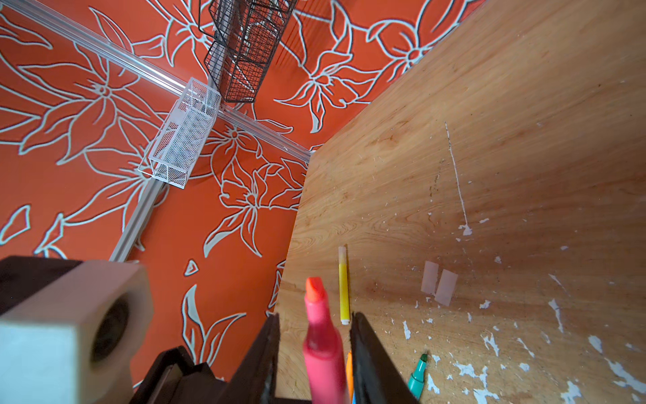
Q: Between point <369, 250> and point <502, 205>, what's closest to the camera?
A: point <502, 205>
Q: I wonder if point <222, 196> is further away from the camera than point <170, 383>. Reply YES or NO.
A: YES
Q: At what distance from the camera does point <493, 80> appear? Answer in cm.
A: 30.9
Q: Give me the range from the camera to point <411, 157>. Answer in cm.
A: 39.7
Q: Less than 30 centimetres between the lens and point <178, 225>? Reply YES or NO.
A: NO
